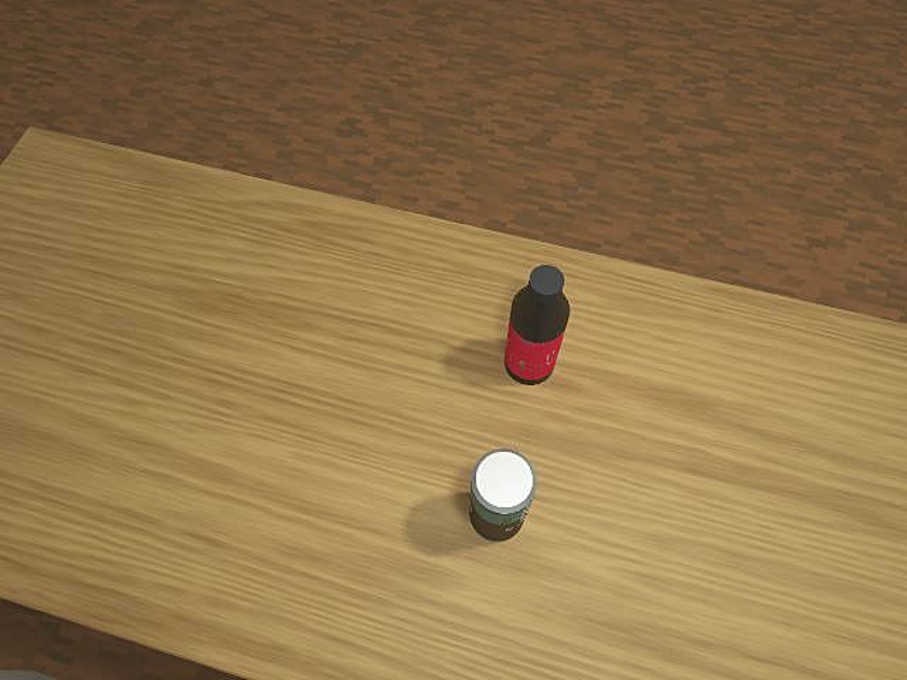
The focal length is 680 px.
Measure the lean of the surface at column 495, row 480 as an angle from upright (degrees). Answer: 90°
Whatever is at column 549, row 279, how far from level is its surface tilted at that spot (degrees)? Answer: 0°
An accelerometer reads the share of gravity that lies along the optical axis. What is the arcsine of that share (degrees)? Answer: 64°
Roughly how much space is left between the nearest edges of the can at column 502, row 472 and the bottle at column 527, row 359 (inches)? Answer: 4.5 inches
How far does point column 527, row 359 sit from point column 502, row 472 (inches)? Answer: 6.0 inches
